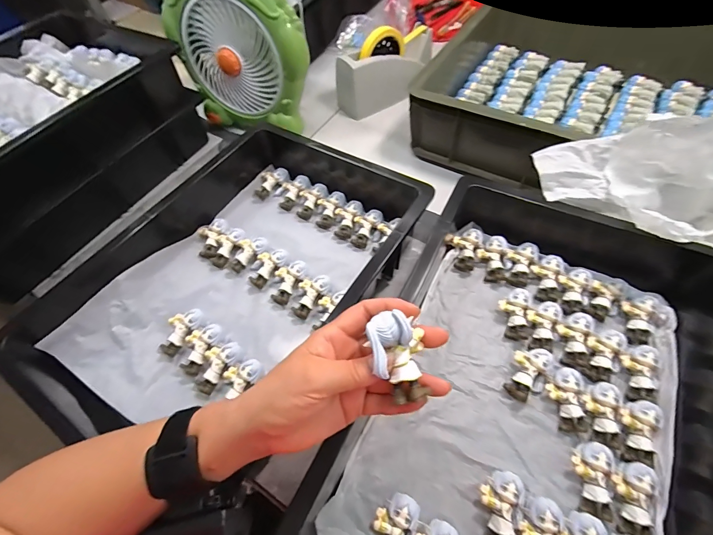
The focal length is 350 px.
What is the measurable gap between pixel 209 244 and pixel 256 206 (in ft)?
0.340

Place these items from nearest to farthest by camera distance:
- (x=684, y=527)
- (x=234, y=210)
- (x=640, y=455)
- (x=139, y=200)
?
1. (x=684, y=527)
2. (x=640, y=455)
3. (x=234, y=210)
4. (x=139, y=200)

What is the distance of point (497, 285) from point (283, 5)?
48.3 centimetres

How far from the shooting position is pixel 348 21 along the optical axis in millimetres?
800

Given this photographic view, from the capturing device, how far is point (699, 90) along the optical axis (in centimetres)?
59.7

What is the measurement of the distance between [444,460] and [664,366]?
0.889 ft

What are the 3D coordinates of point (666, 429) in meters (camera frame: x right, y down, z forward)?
(0.311, 0.163, 0.347)

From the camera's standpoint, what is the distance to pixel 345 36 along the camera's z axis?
31.49 inches

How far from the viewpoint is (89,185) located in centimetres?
51.9

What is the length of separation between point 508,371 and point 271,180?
17.53 inches

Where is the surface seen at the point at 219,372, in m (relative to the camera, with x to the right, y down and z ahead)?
(-0.159, 0.122, 0.402)

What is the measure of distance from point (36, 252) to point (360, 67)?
1.977 feet

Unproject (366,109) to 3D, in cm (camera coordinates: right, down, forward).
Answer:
(1.9, -31.0, 67.6)

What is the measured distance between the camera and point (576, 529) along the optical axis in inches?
12.10

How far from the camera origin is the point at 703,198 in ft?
1.249

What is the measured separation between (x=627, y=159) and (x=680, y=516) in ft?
1.179

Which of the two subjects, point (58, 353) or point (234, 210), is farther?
point (234, 210)

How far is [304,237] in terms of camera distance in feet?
1.701

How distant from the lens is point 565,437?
36.7cm

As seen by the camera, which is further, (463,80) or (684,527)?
(463,80)

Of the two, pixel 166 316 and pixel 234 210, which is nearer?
pixel 166 316

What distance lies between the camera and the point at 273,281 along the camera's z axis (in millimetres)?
477

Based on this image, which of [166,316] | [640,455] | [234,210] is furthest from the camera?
[234,210]
